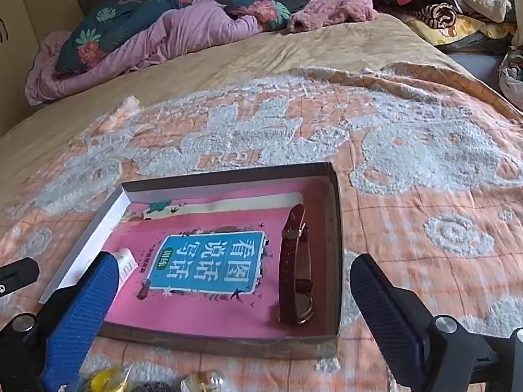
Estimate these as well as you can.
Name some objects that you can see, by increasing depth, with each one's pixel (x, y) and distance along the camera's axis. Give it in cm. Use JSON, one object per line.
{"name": "dark red leather strap", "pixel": [296, 299], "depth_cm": 25.9}
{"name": "pink book", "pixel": [206, 268], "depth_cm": 32.5}

